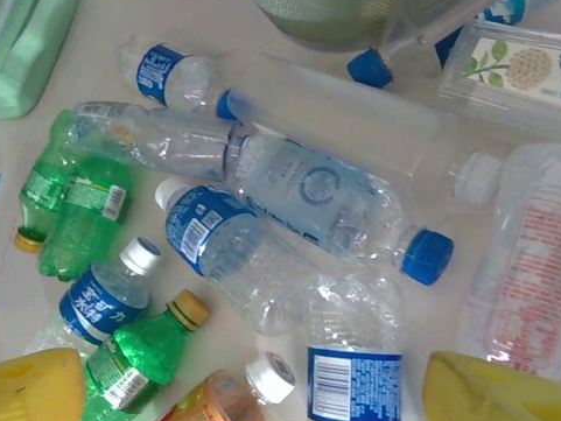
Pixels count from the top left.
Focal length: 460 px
Which sideways direction, as seen in the image, moves the gripper away from the flat flower-labelled pack at (535, 69)?
(A) right (B) left
(B) left
Moving the gripper 31 cm ahead, are its fingertips carried past the flat flower-labelled pack at (535, 69)?
(A) No (B) Yes
(B) Yes
